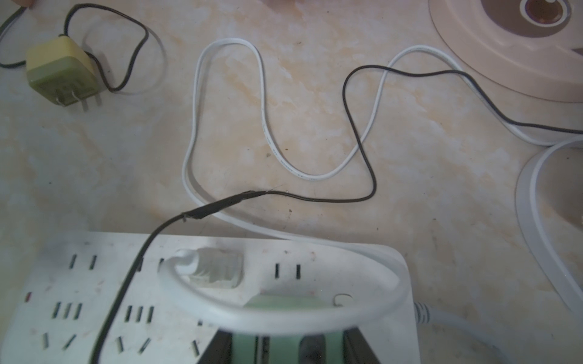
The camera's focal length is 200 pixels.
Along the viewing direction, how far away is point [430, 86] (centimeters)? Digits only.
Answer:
18.7
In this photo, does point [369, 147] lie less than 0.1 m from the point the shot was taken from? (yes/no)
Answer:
no
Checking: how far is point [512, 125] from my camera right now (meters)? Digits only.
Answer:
0.173
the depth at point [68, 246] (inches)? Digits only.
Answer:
5.0
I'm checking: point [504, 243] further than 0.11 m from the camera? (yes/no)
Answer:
yes
